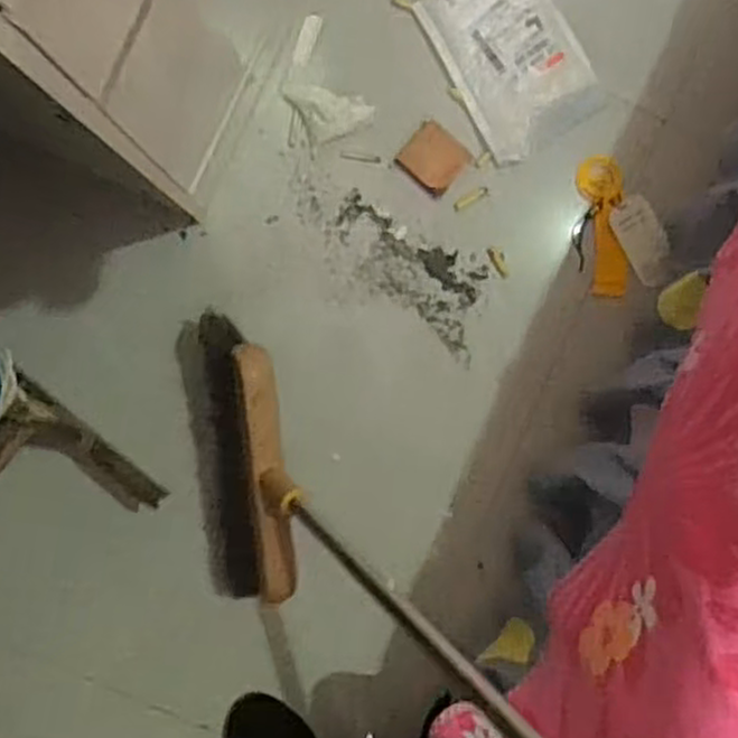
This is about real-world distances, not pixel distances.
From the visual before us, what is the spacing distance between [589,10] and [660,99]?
126 millimetres

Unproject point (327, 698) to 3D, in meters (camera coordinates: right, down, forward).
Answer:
(-0.044, 0.353, 0.922)

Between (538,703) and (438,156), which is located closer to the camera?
(538,703)

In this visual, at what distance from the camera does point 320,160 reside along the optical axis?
905mm

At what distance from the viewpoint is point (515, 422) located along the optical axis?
0.92 metres

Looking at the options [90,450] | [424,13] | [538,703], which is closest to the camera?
[538,703]

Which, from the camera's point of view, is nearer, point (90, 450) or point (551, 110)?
point (90, 450)

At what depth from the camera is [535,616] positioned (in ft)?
2.60

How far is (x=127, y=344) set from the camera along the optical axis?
92.7 centimetres

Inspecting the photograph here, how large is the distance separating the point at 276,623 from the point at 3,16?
70.9cm

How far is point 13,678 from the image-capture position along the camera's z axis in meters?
0.94

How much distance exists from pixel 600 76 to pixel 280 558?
0.61 m

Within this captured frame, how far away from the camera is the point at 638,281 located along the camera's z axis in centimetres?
92.1

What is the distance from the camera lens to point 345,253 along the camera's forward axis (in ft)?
3.01

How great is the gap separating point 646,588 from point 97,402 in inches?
23.44

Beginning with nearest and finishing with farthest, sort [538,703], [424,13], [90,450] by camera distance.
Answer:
[538,703] → [90,450] → [424,13]

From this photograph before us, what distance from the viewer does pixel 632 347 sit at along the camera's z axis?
0.92 metres

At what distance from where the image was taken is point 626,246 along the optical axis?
3.028 ft

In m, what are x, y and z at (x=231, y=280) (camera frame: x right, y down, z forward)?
(-0.146, -0.094, 0.916)

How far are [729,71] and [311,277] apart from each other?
1.651 ft

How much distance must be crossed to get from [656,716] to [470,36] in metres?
0.68

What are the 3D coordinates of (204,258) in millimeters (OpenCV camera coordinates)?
(-174, -117, 916)
